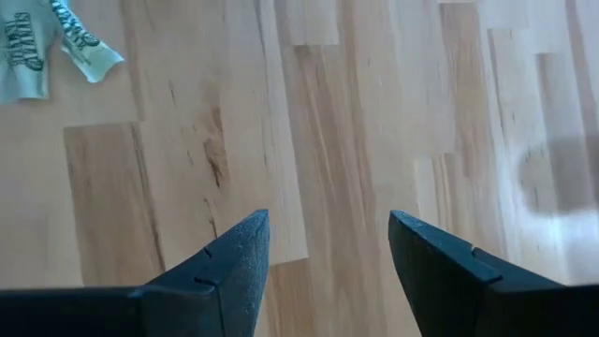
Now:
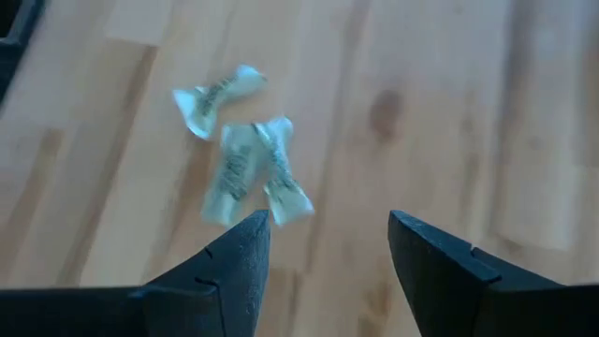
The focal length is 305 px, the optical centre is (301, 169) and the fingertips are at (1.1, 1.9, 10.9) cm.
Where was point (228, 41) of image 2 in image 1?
out of view
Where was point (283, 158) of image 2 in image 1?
[72, 16]
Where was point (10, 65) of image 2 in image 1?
out of view
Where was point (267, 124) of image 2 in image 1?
out of view
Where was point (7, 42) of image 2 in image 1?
out of view
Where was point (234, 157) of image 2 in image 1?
[14, 28]
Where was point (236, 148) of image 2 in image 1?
[10, 17]
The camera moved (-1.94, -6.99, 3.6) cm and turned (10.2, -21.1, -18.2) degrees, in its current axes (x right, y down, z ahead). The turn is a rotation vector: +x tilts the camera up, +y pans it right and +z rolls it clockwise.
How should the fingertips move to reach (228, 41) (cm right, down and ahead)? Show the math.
In image 1: out of view, so can't triangulate
Depth ≈ 20.3 cm
Right of the camera = (x − centre x) × depth ÷ focal length = (228 − 301) × 20.3 ÷ 305 = -4.9 cm
Down from the camera = (y − centre y) × depth ÷ focal length = (41 − 169) × 20.3 ÷ 305 = -8.5 cm
From the fingertips = (right, down, depth) − fingertips = (-4.9, -8.5, 20.3) − (1.1, 1.9, 10.9) = (-6.0, -10.4, 9.4) cm
Between the fingers? no
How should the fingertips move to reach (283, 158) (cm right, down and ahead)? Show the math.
In image 1: (72, 16)
Lens distortion: small
With the camera's turn undone = (72, 16) rotated by (-10.2, 21.1, 18.2) degrees = (260, 61)
Parallax in y = 61 − 158 = -97 px
Pixels from centre = 61 − 169 = -108 px
Depth = (focal length × move down − pixels from centre × move ahead) ÷ parallax = (305 × (-6.99) − (-108) × 3.6) ÷ (-97) = (-2131.95 − (-388.8)) ÷ (-97) = -1743.15 ÷ (-97) = 18.0 cm
Right of the camera = (x − centre x) × depth ÷ focal length = (283 − 301) × 18.0 ÷ 305 = -1.1 cm
Down from the camera = (y − centre y) × depth ÷ focal length = (158 − 169) × 18.0 ÷ 305 = -0.6 cm
From the fingertips = (right, down, depth) − fingertips = (-1.1, -0.6, 18.0) − (1.1, 1.9, 10.9) = (-2.2, -2.5, 7.1) cm
Between the fingers? no
